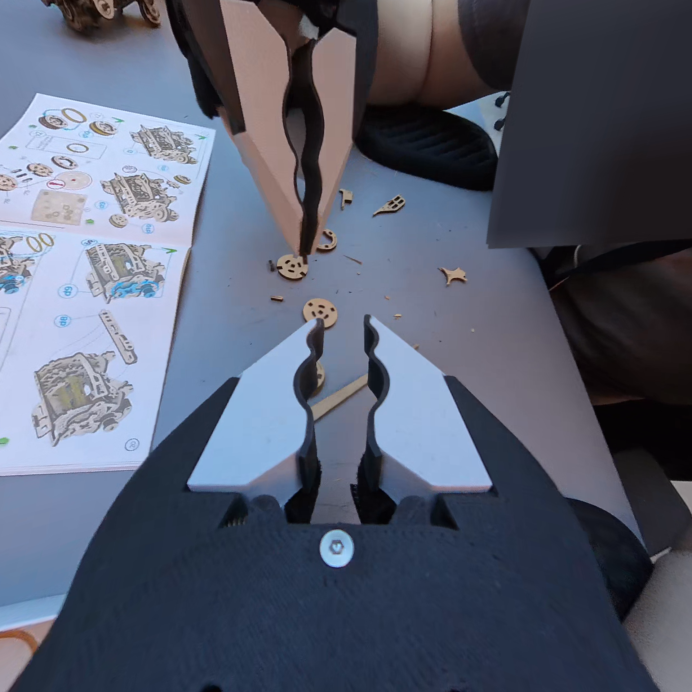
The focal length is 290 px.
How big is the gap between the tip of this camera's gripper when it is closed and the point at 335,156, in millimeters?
87

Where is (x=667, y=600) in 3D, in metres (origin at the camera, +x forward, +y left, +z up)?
(0.152, -0.168, -0.133)

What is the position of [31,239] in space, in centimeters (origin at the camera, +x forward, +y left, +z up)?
(18.7, 20.3, 6.9)

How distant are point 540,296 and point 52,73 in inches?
19.71

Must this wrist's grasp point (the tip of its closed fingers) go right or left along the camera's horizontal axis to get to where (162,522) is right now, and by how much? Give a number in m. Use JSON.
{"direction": "left", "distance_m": 0.036}

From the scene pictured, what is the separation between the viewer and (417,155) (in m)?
0.315

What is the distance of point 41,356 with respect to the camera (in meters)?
0.163

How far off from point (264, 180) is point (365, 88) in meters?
0.072

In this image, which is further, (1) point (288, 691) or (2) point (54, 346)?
(2) point (54, 346)

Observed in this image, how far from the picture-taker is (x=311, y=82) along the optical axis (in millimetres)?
136

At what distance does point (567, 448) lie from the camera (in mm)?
217

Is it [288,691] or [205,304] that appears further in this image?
[205,304]

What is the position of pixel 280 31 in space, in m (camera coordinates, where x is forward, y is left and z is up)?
(0.138, 0.031, 0.150)

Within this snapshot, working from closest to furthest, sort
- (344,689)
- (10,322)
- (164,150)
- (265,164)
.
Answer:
(344,689) → (265,164) → (10,322) → (164,150)

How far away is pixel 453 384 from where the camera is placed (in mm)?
91

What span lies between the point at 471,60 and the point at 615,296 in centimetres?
27.4

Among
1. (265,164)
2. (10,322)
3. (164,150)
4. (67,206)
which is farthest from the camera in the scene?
(164,150)

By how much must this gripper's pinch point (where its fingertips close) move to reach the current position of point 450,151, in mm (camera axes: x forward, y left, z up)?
(181, -121, 209)

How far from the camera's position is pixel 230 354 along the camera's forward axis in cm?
19.0

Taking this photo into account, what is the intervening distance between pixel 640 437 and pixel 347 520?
17.62 inches

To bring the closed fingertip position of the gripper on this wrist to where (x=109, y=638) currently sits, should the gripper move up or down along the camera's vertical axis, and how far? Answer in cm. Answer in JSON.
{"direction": "down", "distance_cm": 5.6}

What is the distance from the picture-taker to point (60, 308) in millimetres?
174

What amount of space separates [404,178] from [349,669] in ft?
1.210

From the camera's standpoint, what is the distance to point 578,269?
264 millimetres

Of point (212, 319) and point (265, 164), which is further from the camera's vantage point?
point (212, 319)

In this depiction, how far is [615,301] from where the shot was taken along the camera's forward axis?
0.250m

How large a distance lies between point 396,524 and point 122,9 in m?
0.559
